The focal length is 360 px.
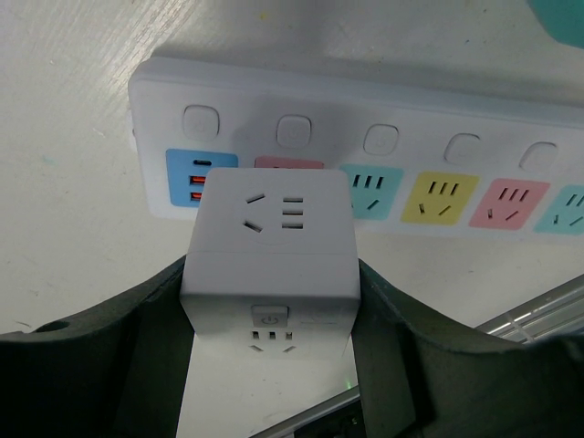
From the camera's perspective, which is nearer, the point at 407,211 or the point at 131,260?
the point at 407,211

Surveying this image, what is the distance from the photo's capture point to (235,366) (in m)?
0.36

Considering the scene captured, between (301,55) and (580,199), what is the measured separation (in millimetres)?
173

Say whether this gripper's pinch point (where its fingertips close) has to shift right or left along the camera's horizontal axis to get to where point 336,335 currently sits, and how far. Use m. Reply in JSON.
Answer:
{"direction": "right", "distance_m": 0.022}

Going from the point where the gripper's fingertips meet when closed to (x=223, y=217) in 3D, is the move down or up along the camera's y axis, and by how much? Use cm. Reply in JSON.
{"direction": "up", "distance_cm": 1.9}

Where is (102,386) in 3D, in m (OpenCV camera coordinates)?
(-0.037, 0.032, 0.069)

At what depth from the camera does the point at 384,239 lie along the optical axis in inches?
9.94

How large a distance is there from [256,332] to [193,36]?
134 millimetres

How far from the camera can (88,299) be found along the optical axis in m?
0.28

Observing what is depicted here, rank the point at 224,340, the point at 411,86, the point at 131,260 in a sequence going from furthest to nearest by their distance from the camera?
the point at 131,260
the point at 411,86
the point at 224,340

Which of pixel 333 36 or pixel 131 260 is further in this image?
pixel 131 260

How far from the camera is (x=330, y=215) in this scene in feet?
0.42

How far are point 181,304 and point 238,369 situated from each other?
0.27 metres

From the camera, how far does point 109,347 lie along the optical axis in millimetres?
71

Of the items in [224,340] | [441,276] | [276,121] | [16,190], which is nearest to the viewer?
[224,340]

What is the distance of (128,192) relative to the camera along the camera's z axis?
21.7cm

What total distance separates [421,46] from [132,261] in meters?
0.23

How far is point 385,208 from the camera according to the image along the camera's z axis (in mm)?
195

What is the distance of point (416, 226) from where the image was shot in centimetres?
20.5

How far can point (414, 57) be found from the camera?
0.17 meters

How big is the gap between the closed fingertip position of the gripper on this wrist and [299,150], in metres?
0.06

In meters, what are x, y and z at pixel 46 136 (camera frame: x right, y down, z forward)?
(-0.132, -0.046, 0.191)

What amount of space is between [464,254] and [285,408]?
28.9 cm

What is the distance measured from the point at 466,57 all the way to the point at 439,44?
0.055 ft

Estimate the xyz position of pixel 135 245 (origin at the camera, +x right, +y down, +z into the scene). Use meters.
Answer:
(-0.107, 0.016, 0.245)

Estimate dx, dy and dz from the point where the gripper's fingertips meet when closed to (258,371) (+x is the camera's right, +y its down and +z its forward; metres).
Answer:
(-0.027, 0.137, 0.216)

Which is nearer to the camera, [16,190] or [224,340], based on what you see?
[224,340]
